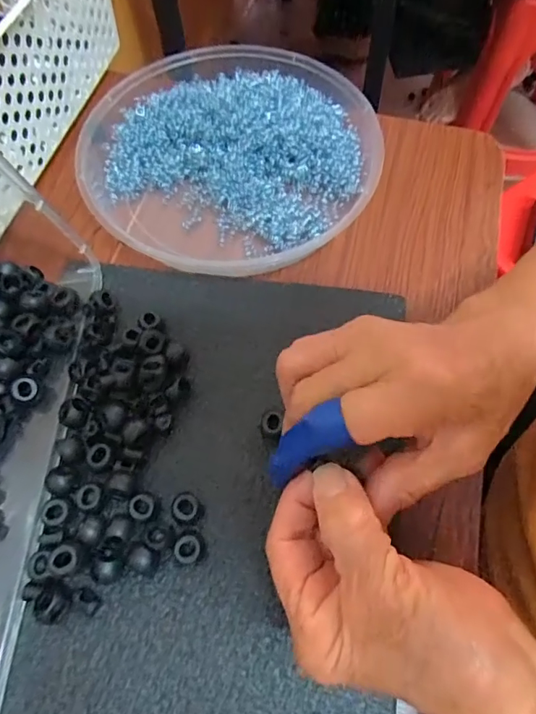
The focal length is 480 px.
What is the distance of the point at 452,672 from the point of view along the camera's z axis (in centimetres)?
17.1

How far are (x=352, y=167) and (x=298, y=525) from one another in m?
0.283

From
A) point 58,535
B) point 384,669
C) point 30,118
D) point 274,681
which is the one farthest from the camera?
point 30,118

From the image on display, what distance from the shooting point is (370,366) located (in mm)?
205

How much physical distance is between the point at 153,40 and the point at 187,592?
0.892m

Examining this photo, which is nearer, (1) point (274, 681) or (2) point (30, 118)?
(1) point (274, 681)

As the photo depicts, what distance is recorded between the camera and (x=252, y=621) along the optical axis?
261mm

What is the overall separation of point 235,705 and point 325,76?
0.447 meters

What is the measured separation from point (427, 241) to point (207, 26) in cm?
102.7

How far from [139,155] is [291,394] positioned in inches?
10.87

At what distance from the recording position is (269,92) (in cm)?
39.1

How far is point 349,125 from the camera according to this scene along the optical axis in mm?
388

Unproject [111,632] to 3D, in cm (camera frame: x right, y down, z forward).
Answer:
(-8.1, 14.3, 25.9)

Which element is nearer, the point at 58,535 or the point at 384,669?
the point at 384,669

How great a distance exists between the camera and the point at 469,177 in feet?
1.280

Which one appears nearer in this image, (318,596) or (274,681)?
(318,596)

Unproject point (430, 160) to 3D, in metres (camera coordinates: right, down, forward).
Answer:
(0.141, -0.170, 0.399)

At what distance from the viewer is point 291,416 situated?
22.6cm

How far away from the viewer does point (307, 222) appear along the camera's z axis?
1.187 feet

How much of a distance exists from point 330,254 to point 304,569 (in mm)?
228

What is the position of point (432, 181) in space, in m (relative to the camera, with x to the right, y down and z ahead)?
(0.139, -0.148, 0.390)

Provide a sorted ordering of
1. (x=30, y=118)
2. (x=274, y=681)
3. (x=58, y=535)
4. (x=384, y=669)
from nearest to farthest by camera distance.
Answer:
(x=384, y=669)
(x=274, y=681)
(x=58, y=535)
(x=30, y=118)

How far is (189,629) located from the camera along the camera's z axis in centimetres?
26.0
